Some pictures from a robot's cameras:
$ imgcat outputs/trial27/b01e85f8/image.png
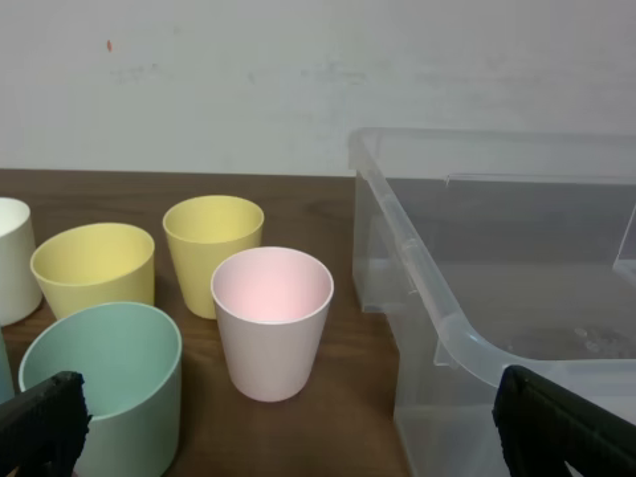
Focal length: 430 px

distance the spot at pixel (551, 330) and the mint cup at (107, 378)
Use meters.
Estimated: 0.336 metres.

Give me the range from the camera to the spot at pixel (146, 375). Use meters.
It's roughly 0.252 metres from the lens.

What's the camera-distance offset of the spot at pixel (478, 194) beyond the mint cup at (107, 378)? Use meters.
by 0.154 metres

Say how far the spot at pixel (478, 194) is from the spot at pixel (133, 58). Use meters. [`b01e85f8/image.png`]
Best guess: 0.422 metres.

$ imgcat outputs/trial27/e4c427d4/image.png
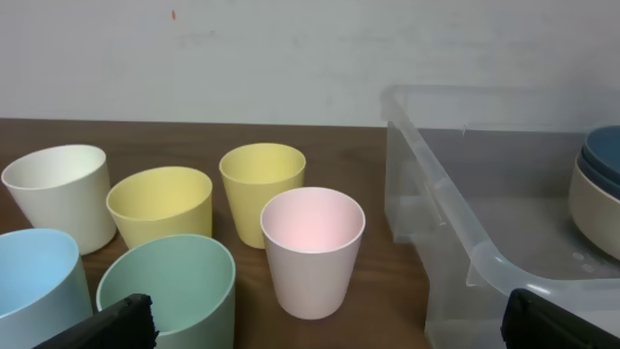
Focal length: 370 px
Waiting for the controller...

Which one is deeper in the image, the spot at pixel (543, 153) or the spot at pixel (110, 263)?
Looks like the spot at pixel (543, 153).

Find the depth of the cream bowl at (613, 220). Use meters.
0.307 metres.

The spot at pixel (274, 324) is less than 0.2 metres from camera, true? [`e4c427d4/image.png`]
no

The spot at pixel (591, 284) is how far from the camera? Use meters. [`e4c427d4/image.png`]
It's roughly 0.146 metres from the lens.

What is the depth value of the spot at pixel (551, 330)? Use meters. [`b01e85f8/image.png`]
Approximately 0.364 metres.

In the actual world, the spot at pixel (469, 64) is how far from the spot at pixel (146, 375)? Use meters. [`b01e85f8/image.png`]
Somewhere around 0.504 metres.

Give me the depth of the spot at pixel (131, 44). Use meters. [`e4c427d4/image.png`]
0.546 metres or so.

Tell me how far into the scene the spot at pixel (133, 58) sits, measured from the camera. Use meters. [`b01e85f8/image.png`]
About 0.504 metres.

